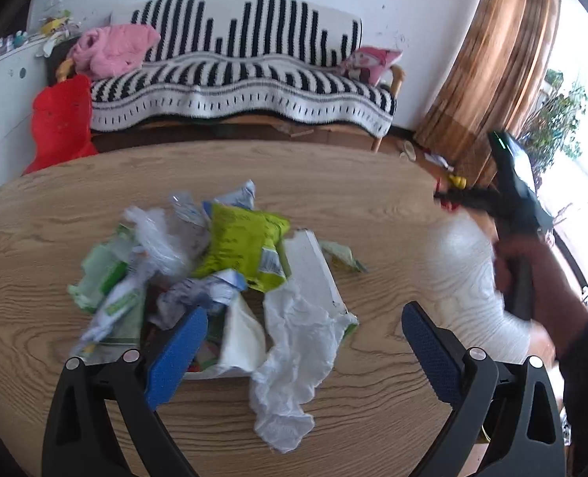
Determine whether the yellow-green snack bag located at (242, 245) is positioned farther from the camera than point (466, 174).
No
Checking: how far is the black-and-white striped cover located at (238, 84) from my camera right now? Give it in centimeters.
77.7 cm, roughly.
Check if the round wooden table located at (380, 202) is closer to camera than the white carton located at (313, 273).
No
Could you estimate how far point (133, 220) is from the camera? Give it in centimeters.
It's about 14.4 cm away.
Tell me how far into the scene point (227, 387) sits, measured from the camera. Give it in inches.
Around 6.6 in.
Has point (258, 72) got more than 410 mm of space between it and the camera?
Yes
